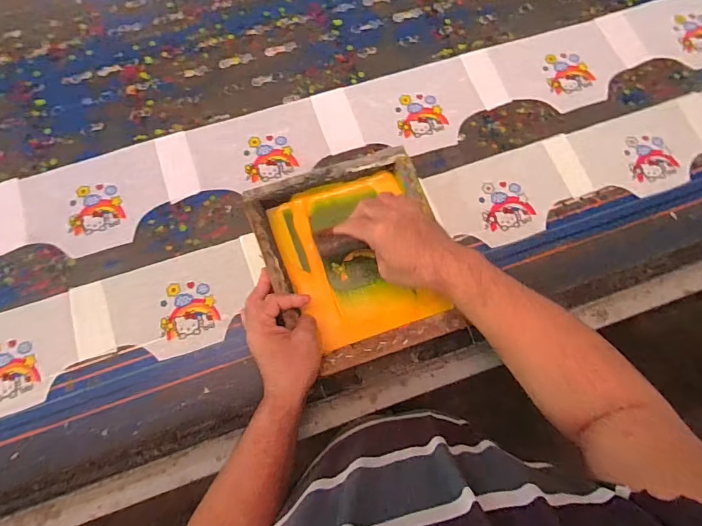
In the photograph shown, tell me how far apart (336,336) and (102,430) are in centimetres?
32.8

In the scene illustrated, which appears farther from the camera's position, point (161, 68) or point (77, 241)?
point (161, 68)

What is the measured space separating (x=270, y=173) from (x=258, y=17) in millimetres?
296

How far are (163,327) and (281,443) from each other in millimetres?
237

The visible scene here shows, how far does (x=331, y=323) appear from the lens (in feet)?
1.97

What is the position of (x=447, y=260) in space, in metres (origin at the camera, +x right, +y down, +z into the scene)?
(0.110, -0.003, 0.496)

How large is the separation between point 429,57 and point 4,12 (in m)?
0.71

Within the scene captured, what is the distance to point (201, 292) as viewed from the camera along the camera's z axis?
2.011 ft

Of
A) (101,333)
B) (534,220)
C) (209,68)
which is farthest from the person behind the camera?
(209,68)

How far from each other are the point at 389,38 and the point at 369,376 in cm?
55.6

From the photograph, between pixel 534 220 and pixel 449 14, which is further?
pixel 449 14

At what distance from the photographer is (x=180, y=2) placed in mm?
747

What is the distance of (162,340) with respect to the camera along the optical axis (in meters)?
0.59

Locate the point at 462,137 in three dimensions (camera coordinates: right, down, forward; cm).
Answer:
(17.6, -19.9, 68.9)

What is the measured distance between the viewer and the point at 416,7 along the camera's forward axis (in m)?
0.76

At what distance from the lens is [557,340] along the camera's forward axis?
0.44m

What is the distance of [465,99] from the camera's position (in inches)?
27.93

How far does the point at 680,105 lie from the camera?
70.4cm

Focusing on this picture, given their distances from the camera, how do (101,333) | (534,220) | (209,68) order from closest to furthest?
1. (101,333)
2. (534,220)
3. (209,68)

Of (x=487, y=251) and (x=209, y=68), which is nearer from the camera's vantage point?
(x=487, y=251)

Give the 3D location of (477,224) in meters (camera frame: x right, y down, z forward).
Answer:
(0.188, -0.056, 0.646)

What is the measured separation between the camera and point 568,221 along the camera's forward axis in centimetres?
65.2

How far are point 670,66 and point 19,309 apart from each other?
1074mm
